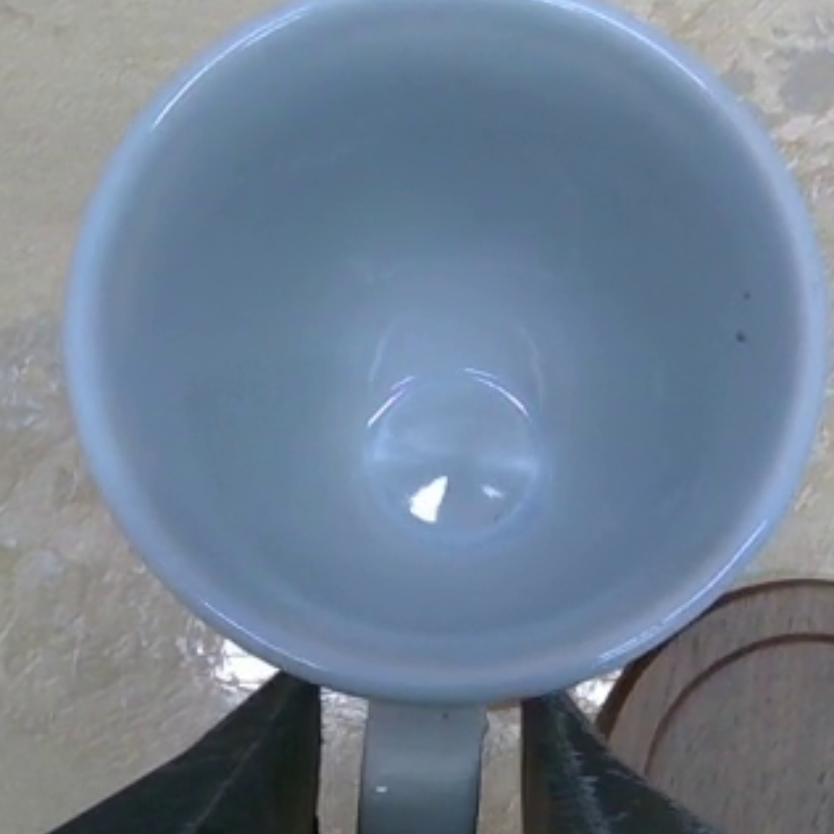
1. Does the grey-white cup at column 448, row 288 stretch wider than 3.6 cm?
yep
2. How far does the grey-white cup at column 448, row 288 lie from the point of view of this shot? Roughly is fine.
15 cm
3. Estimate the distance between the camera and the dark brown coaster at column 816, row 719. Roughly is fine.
20 cm
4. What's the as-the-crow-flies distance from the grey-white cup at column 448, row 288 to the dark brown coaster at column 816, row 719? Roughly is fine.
12 cm
